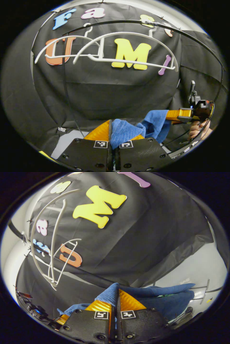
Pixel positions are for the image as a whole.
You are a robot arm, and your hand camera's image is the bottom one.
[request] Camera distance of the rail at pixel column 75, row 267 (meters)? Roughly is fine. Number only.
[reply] 0.87
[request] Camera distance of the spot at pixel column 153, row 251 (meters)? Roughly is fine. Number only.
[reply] 0.71
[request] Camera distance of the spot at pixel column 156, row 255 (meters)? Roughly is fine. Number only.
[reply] 0.76
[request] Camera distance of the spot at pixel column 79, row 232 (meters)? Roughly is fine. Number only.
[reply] 0.55
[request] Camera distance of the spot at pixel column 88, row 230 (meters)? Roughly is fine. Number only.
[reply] 0.54
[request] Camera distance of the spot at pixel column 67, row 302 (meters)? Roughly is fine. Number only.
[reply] 0.78
